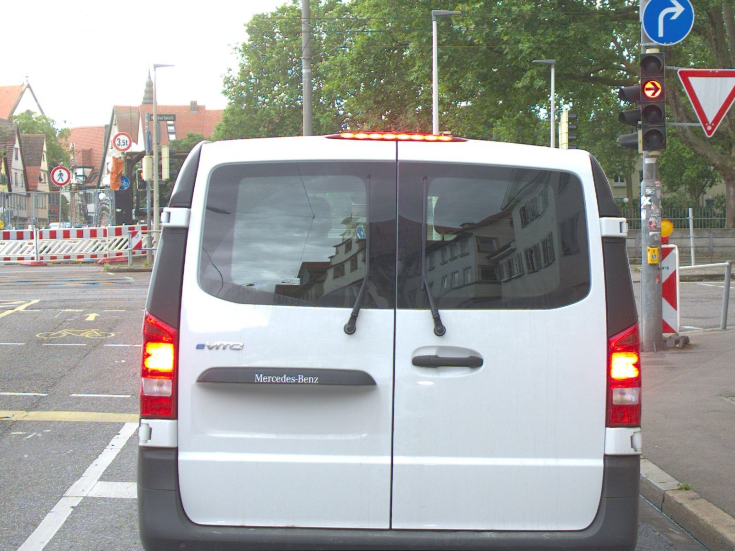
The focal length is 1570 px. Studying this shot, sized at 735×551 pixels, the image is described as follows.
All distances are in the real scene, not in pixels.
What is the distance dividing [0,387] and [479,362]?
915cm

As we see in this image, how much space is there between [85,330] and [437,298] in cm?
1495

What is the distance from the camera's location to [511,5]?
137 feet

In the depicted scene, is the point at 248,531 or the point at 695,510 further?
the point at 695,510

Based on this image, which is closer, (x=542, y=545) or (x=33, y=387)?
(x=542, y=545)

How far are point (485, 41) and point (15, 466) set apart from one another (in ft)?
117

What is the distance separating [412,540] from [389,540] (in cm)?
8

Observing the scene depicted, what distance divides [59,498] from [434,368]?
402cm

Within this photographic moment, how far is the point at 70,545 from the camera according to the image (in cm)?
763

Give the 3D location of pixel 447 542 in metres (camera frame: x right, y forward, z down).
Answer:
(0.28, 5.45, 0.92)

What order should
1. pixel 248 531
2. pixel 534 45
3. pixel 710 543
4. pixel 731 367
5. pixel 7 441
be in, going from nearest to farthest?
pixel 248 531, pixel 710 543, pixel 7 441, pixel 731 367, pixel 534 45

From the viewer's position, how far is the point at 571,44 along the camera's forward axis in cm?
4218

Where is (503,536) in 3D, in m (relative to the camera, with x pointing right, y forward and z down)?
(0.48, 5.49, 0.90)

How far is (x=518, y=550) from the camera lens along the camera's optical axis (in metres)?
5.44

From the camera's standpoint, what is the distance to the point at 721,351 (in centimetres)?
1792

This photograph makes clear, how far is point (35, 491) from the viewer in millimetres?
9040

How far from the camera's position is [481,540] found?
5.49m

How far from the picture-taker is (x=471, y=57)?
44521 millimetres

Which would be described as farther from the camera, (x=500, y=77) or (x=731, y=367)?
(x=500, y=77)

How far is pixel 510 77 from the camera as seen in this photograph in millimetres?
50121

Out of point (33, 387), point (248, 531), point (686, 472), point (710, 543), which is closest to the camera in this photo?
point (248, 531)

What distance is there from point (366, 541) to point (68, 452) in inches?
212

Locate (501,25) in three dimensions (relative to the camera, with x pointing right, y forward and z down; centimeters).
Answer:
(359, 4217, -665)
